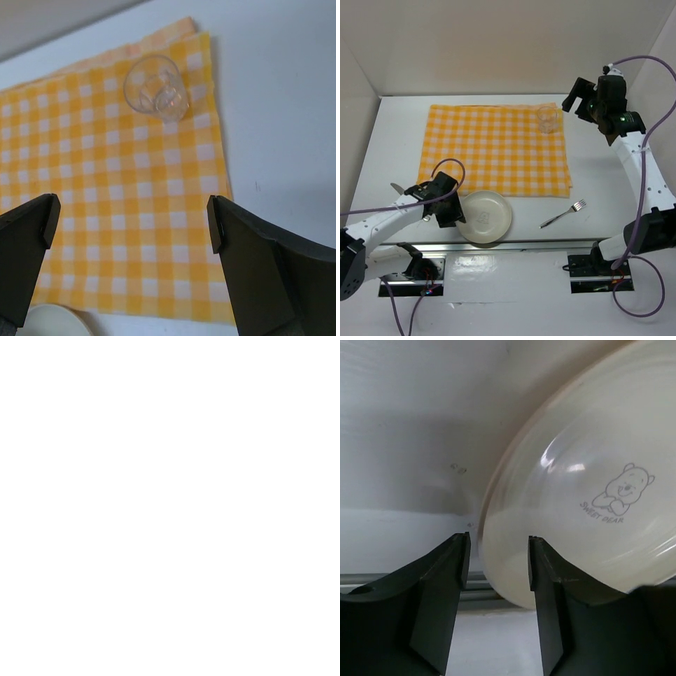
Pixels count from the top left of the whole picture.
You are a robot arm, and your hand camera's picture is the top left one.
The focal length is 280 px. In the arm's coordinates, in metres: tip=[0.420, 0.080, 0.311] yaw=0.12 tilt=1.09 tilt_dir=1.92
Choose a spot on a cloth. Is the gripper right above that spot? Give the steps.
Cloth: pixel (133, 224)
Spot straight below the gripper: (218, 209)
Error right in the image ≈ -0.137 m
Error up in the image ≈ -0.023 m
Image right, in the arm's axes = (cos(yaw), sin(yaw)) = (cos(0.12), sin(0.12)) = (0.993, 0.120)
Image up, in the arm's axes = (-sin(yaw), cos(yaw)) = (-0.120, 0.993)
Move = error right × image right + error up × image up = -0.137 × (0.993, 0.120) + (-0.023) × (-0.120, 0.993) = (-0.133, -0.039) m
Goal = tip + move = (0.420, 0.080) + (-0.133, -0.039) = (0.287, 0.041) m
Distance to move = √((-0.133)² + (-0.039)²) = 0.139 m
Lined up (within 0.02 m)? 0.139 ≥ 0.02, so no
